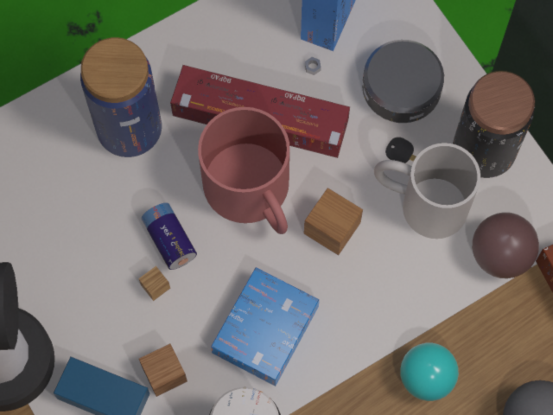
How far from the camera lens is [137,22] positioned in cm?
258.2

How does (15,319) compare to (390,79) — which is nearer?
(15,319)

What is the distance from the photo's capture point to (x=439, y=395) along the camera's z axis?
1361mm

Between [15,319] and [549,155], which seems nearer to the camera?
[15,319]

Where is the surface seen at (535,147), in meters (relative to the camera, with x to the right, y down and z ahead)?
(0.273, -0.063, 1.487)

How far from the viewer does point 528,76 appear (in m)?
2.144

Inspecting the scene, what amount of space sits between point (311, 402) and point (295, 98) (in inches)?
12.41

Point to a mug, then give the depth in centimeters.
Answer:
[437, 183], 146.9 centimeters

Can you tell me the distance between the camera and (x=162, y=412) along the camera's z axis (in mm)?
1392

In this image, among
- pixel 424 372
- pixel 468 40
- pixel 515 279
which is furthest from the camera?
pixel 468 40

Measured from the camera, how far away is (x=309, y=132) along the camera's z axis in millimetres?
1454

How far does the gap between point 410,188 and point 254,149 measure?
18.7 cm

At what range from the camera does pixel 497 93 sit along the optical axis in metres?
1.366

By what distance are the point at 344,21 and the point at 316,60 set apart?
0.175 ft

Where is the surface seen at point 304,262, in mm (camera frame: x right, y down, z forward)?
(29, 56, 1445)

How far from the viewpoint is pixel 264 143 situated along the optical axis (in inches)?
57.86

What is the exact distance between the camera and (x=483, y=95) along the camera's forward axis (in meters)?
1.365

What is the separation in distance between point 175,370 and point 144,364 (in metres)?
0.031
